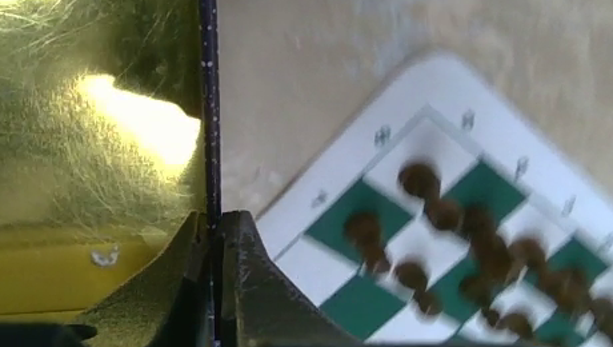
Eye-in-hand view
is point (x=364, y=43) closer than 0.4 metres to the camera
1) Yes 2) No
1
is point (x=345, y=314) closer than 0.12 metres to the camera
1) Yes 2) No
2
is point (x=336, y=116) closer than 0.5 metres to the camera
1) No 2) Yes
2
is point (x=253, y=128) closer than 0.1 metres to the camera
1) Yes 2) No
2
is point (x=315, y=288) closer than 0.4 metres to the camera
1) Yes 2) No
1
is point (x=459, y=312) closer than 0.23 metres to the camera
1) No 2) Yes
1
